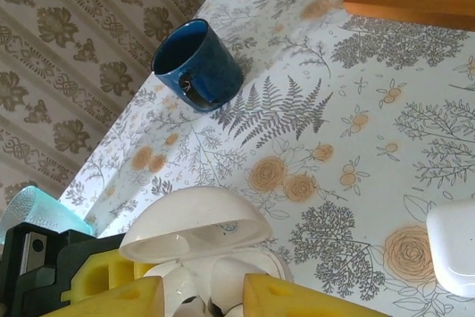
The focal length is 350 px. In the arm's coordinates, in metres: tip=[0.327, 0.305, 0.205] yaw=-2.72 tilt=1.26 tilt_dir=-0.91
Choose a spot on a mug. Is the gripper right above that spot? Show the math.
Mug: at (200, 63)
Going straight down, the gripper lands at: (217, 299)
Error right in the picture ~ -0.073 m
Error up in the picture ~ 0.312 m
Picture right, in the arm's axes = (cos(yaw), sin(yaw)) = (cos(-2.72), sin(-2.72)) = (-0.912, -0.409)
Picture up, in the arm's axes = (-sin(yaw), cos(yaw)) = (0.409, -0.912)
Move = error right * picture right + error up * picture up = -0.073 * (-0.912, -0.409) + 0.312 * (0.409, -0.912) = (0.194, -0.255) m
New position = tip + move = (0.327, 0.305) + (0.194, -0.255) = (0.521, 0.050) m
Distance to move = sqrt(0.194**2 + (-0.255)**2) = 0.320 m
Lined up (within 0.02 m)? 0.320 >= 0.02, so no
